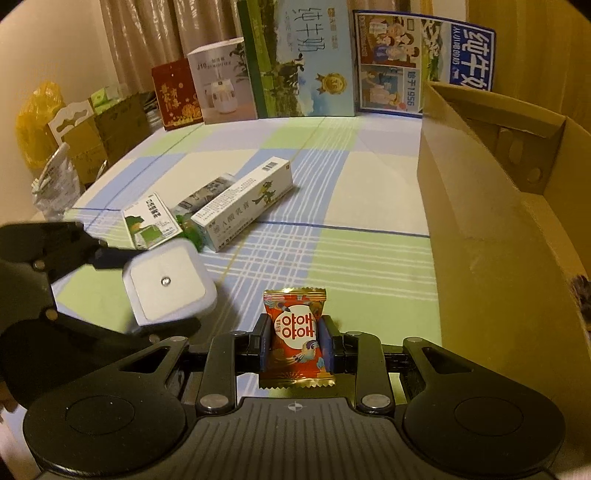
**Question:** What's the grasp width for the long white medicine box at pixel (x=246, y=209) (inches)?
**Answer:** 2 inches wide.

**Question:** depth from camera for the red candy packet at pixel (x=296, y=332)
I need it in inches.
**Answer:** Around 5 inches.

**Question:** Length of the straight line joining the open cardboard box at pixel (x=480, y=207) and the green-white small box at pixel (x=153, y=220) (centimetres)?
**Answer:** Estimated: 30 centimetres.

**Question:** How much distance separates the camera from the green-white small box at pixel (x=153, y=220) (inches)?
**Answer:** I'd say 11 inches.

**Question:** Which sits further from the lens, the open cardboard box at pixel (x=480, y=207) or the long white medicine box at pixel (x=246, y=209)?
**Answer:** I think the long white medicine box.

